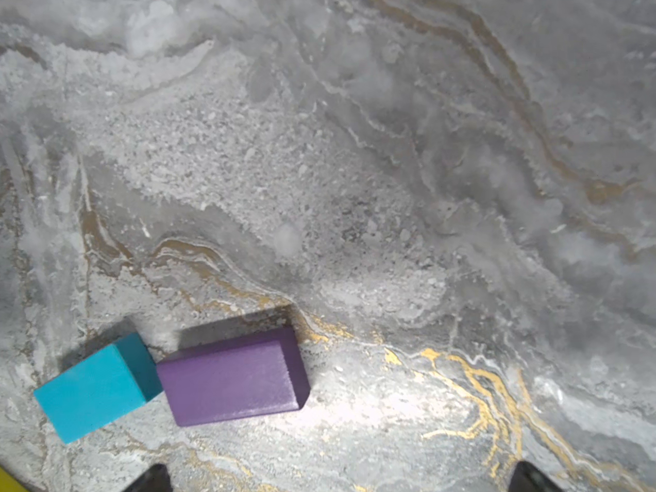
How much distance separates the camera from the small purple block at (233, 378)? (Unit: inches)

5.6 inches

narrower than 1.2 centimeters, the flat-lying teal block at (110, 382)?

No

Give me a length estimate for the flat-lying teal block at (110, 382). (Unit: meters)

0.060 meters

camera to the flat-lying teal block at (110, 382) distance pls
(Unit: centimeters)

15.9 centimeters

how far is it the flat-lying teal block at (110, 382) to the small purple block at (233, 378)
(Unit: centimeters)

6.4 centimeters

